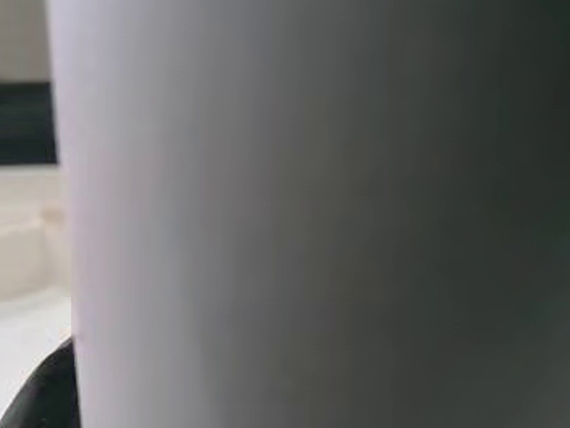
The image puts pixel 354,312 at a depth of 1.9 inches.
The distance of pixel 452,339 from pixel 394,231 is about 0.4 inches.
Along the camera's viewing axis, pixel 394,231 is 1.8 inches out.
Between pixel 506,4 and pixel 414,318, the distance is 0.8 inches.
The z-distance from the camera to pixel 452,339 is 1.9 inches.
